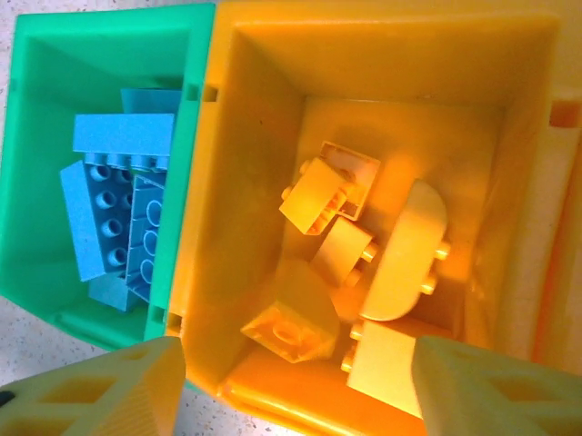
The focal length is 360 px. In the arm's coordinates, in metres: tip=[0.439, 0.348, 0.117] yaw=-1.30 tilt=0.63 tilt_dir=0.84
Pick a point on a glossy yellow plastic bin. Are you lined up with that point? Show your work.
Glossy yellow plastic bin: pixel (437, 94)
Going straight down, the gripper lands at: (354, 307)
Offset right in the picture ≈ 0.039 m
Offset up in the picture ≈ 0.094 m
Picture right, in the arm's axes = (cos(yaw), sin(yaw)) = (cos(-1.30), sin(-1.30)) = (0.267, -0.964)
Picture up, in the arm's axes = (-sin(yaw), cos(yaw)) = (0.964, 0.267)
Move = offset right × picture right + offset up × picture up = 0.039 × (0.267, -0.964) + 0.094 × (0.964, 0.267) = (0.101, -0.012) m
Target = tip + move = (0.439, 0.348) + (0.101, -0.012) = (0.540, 0.336) m
Distance to move = √(0.101² + (-0.012)²) = 0.102 m
Lined up (within 0.02 m)? 0.102 ≥ 0.02, so no
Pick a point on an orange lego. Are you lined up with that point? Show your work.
Orange lego: pixel (297, 324)
Going straight down, the gripper lands at: (354, 307)
Offset right in the picture ≈ -0.015 m
Offset up in the picture ≈ -0.002 m
Picture right, in the arm's axes = (cos(yaw), sin(yaw)) = (cos(-1.30), sin(-1.30)) = (0.267, -0.964)
Picture up, in the arm's axes = (-sin(yaw), cos(yaw)) = (0.964, 0.267)
Move = offset right × picture right + offset up × picture up = -0.015 × (0.267, -0.964) + (-0.002) × (0.964, 0.267) = (-0.006, 0.014) m
Target = tip + move = (0.439, 0.348) + (-0.006, 0.014) = (0.433, 0.362) m
Distance to move = √((-0.006)² + 0.014²) = 0.015 m
Lined up (within 0.02 m)? 0.015 < 0.02, so yes
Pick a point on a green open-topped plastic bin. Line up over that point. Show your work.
Green open-topped plastic bin: pixel (74, 59)
Going straight down, the gripper lands at: (354, 307)
Offset right in the picture ≈ -0.142 m
Offset up in the picture ≈ 0.129 m
Picture right, in the arm's axes = (cos(yaw), sin(yaw)) = (cos(-1.30), sin(-1.30)) = (0.267, -0.964)
Picture up, in the arm's axes = (-sin(yaw), cos(yaw)) = (0.964, 0.267)
Move = offset right × picture right + offset up × picture up = -0.142 × (0.267, -0.964) + 0.129 × (0.964, 0.267) = (0.086, 0.171) m
Target = tip + move = (0.439, 0.348) + (0.086, 0.171) = (0.525, 0.519) m
Distance to move = √(0.086² + 0.171²) = 0.191 m
Already lined up (within 0.02 m)? 0.191 ≥ 0.02, so no
